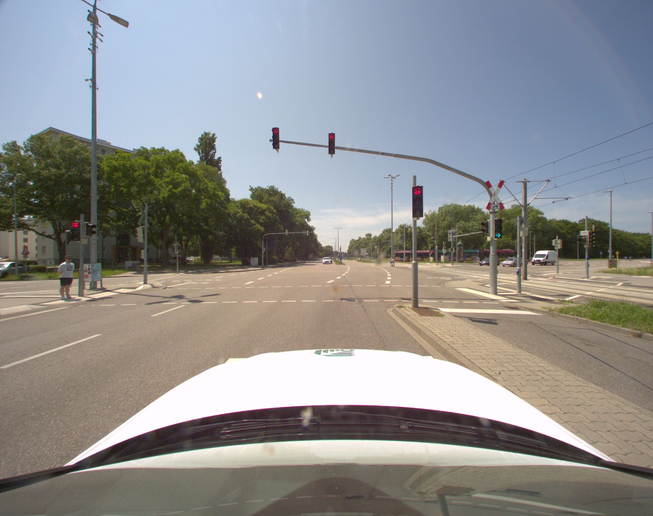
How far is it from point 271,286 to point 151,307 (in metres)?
5.60

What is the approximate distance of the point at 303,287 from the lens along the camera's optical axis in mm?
12004

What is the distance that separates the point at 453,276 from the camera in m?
20.1

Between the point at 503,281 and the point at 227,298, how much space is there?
1682cm

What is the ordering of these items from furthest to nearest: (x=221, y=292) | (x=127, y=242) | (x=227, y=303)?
1. (x=127, y=242)
2. (x=221, y=292)
3. (x=227, y=303)

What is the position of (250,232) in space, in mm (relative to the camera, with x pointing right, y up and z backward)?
(-12616, 3702, -38138)

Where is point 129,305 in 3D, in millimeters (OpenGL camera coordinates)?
(-6875, -1641, -8349)

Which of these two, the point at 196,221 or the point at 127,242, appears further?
the point at 127,242

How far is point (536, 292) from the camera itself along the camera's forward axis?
11.4m

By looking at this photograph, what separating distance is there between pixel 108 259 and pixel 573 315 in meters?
64.2

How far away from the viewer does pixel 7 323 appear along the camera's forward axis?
6250 mm

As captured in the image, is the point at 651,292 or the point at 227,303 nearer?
the point at 227,303

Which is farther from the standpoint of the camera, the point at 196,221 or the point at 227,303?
the point at 196,221

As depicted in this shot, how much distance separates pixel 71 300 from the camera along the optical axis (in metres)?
9.55

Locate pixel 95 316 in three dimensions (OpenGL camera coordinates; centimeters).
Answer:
(-651, -164, -677)

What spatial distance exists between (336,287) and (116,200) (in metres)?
35.9

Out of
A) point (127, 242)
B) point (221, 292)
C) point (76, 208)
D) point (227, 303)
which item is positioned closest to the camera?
point (227, 303)

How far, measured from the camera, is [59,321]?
624 cm

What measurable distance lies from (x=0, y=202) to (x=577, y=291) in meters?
50.9

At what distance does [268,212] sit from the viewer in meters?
42.9

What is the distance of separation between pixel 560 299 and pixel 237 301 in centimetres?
1216

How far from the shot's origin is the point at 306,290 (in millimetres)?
10973

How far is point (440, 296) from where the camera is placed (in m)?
9.41
